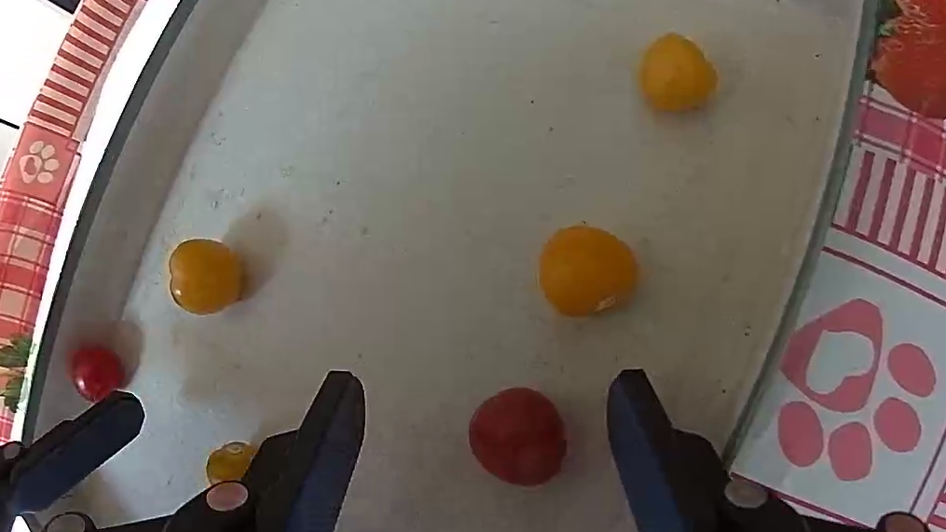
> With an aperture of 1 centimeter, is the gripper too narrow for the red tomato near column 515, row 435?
yes
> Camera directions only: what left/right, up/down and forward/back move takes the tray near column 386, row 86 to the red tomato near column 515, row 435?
right: 3.8 centimeters, then down: 9.2 centimeters, then back: 5.1 centimeters
